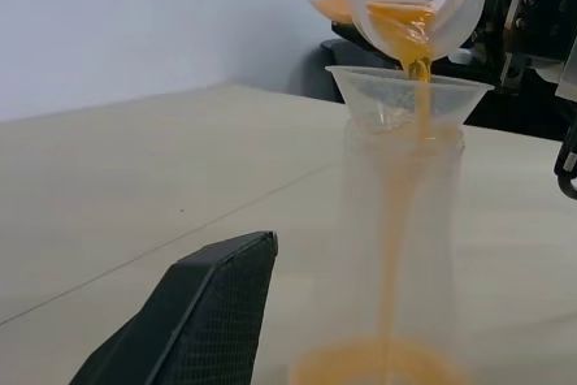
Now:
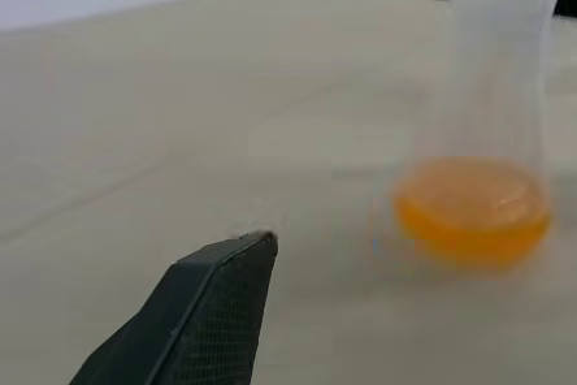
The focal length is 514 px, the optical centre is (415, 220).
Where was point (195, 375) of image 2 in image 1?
on the gripper
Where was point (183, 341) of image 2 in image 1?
on the gripper
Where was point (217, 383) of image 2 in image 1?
on the gripper
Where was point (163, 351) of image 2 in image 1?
on the gripper
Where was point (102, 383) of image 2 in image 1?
on the gripper
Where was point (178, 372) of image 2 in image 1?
on the gripper
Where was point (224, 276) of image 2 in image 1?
on the gripper
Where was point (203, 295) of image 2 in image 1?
on the gripper
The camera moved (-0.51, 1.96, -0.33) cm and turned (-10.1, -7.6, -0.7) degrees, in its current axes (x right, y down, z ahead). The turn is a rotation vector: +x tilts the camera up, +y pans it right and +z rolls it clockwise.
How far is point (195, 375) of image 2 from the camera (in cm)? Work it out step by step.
Same point in image 1: it moves with the camera, so can't triangulate
Depth by eye: about 6.5 cm
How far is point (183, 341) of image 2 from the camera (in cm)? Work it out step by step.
Same point in image 1: it moves with the camera, so can't triangulate
Depth by eye: about 6.2 cm
